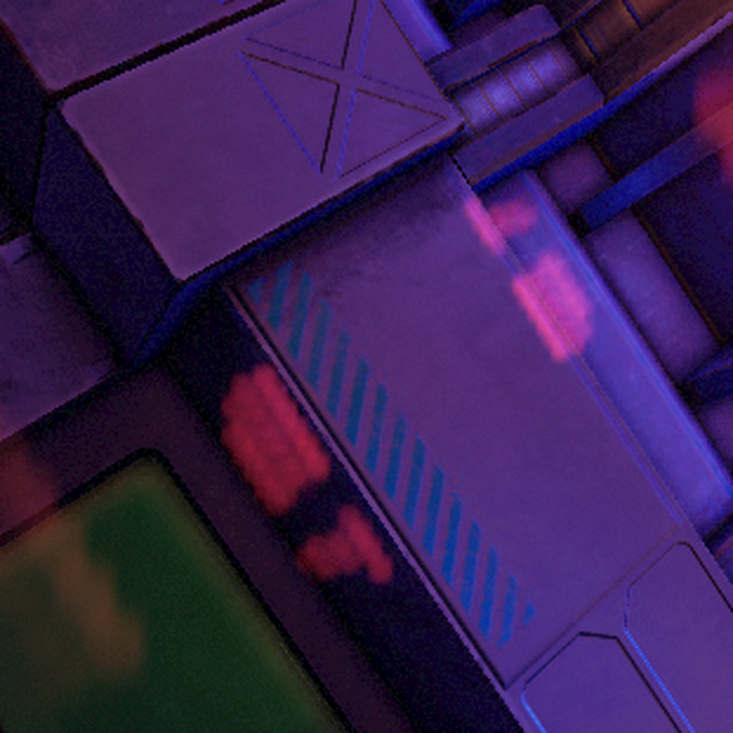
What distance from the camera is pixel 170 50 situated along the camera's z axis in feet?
5.24

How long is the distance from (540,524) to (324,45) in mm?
1198

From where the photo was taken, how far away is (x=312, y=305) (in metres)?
1.72

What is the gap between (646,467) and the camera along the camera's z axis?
185 cm

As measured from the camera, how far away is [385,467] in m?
1.70

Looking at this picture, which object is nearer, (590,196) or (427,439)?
(427,439)

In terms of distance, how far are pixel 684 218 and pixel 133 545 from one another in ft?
6.50

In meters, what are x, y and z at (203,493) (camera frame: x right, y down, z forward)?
(-0.44, 0.35, 2.13)

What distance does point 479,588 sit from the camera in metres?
1.71

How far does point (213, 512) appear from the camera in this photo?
6.97ft

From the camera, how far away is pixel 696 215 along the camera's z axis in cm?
235

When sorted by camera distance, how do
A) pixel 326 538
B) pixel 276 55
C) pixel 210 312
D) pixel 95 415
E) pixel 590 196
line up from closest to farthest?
pixel 276 55, pixel 210 312, pixel 326 538, pixel 95 415, pixel 590 196

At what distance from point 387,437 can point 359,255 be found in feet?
1.40

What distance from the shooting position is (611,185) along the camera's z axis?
225 centimetres

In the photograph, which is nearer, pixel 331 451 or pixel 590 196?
pixel 331 451

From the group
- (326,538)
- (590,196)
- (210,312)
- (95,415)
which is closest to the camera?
(210,312)

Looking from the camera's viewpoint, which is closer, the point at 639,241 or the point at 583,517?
the point at 583,517

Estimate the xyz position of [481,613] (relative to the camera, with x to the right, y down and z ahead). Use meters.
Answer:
(0.27, 0.56, 1.70)

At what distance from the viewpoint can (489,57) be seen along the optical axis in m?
1.93

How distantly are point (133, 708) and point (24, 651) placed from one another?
329 millimetres

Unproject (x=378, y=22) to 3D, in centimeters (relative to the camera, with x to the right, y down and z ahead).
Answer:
(3, -78, 171)

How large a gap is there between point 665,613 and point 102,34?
181 centimetres

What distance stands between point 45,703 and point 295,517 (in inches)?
33.7
